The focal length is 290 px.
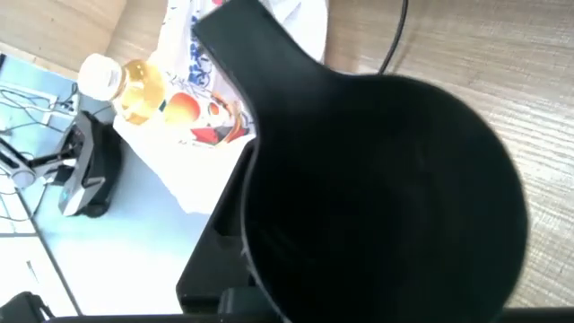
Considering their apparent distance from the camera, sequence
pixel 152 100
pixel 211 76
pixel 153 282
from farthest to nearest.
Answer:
pixel 153 282, pixel 211 76, pixel 152 100

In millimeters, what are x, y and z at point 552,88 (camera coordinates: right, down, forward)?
(206, -56, 226)

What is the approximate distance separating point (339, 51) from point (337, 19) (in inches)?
1.76

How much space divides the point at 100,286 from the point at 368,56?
194.4 centimetres

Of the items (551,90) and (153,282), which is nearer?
(551,90)

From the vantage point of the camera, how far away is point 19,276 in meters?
1.84

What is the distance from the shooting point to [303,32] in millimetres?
352

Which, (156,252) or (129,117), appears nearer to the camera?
(129,117)

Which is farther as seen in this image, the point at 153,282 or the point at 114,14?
the point at 153,282

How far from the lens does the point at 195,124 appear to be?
0.34 metres

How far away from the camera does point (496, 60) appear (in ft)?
0.82

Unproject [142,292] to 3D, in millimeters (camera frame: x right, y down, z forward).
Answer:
(-718, 656, 1458)

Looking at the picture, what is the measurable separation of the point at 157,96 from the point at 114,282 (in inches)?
66.75

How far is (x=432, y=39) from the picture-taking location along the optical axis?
0.935 ft

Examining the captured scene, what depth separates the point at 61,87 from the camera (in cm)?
218.7

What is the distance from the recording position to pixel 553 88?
0.23m

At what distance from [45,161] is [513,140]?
2064 millimetres

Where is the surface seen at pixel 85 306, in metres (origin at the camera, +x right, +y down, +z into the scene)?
(-1.160, 0.844, 1.686)

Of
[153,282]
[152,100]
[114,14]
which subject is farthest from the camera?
[153,282]

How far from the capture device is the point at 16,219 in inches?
88.19

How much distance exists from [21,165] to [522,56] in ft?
6.59

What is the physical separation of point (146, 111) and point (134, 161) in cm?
164.6

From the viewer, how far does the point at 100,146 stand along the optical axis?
162.5cm
